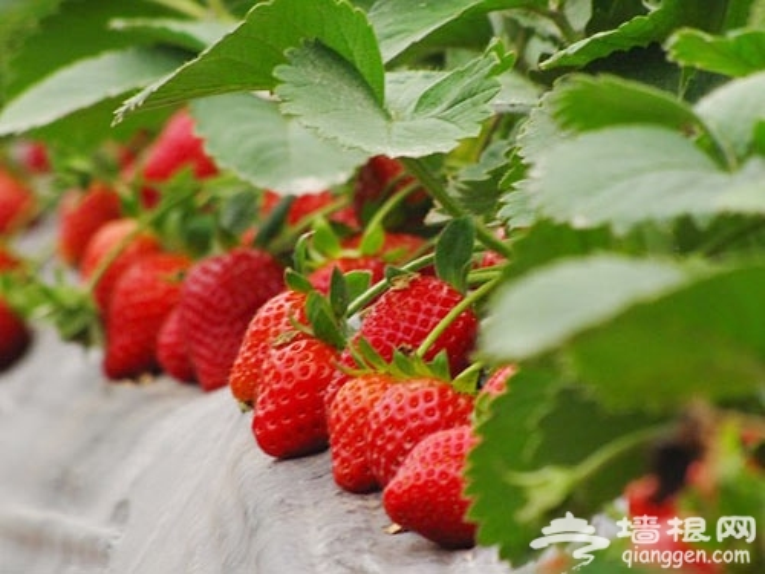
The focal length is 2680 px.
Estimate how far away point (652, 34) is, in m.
0.792
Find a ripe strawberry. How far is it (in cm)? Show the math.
Location: (413, 325)
Edges: (343, 352), (470, 309)
Size in the image = √((470 - 343)² + (352 - 309)²) = 134 px
True size ≈ 4.0 cm
Depth = focal length × true size / size in the image = 2680 × 4.0 / 134 = 80.0 cm
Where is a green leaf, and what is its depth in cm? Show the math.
Location: (629, 178)
Edges: (525, 184), (755, 178)
Size in the image = √((755 - 525)² + (184 - 178)²) = 230 px
True size ≈ 5.2 cm
Depth = focal length × true size / size in the image = 2680 × 5.2 / 230 = 60.6 cm
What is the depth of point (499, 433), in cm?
65.2
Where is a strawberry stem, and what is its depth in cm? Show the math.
Location: (452, 204)
Edges: (401, 158), (510, 256)
Size in the image = √((510 - 401)² + (256 - 158)²) = 147 px
True size ≈ 4.4 cm
Depth = focal length × true size / size in the image = 2680 × 4.4 / 147 = 80.2 cm
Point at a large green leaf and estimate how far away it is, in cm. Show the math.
Location: (404, 107)
Edges: (279, 95), (490, 110)
Size in the image = √((490 - 279)² + (110 - 95)²) = 212 px
True size ≈ 6.1 cm
Depth = focal length × true size / size in the image = 2680 × 6.1 / 212 = 77.1 cm
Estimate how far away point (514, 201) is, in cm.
75.7
